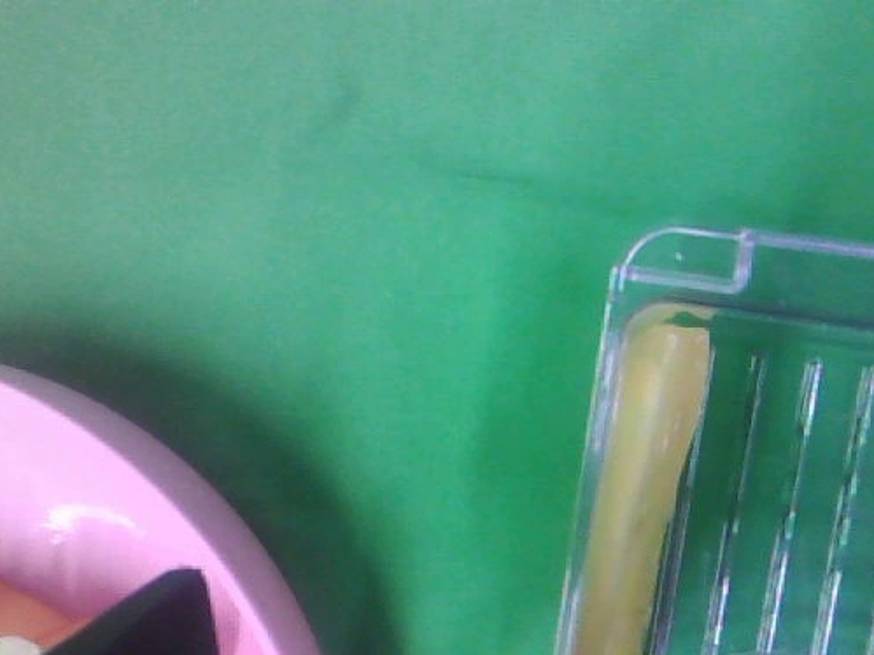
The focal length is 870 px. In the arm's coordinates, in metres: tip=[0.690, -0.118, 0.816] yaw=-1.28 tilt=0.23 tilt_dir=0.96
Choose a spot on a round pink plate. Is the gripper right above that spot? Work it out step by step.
Round pink plate: pixel (88, 508)
Spot straight below the gripper: (576, 466)
Offset right in the image ~ -0.118 m
Offset up in the image ~ -0.016 m
Image right, in the arm's axes = (cos(yaw), sin(yaw)) = (cos(-1.28), sin(-1.28)) = (0.287, -0.958)
Image up, in the arm's axes = (-sin(yaw), cos(yaw)) = (0.958, 0.287)
Move = offset right * image right + offset up * image up = -0.118 * (0.287, -0.958) + (-0.016) * (0.958, 0.287) = (-0.049, 0.108) m
New position = tip + move = (0.690, -0.118) + (-0.049, 0.108) = (0.641, -0.010) m
Length of the move = sqrt((-0.049)**2 + 0.108**2) = 0.119 m
Lined up (within 0.02 m)? 0.119 >= 0.02, so no
